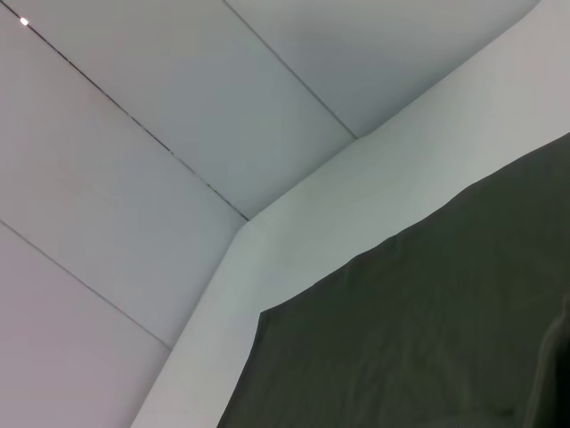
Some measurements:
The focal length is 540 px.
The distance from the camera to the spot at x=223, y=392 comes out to 71 centimeters.
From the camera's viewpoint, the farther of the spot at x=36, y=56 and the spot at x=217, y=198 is the spot at x=217, y=198.
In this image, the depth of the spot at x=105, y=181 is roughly 111 centimeters.
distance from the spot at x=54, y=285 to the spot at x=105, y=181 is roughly 25 centimeters
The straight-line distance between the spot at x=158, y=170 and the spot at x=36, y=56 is 33 centimeters.
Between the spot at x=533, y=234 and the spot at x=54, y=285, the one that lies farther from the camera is the spot at x=54, y=285.
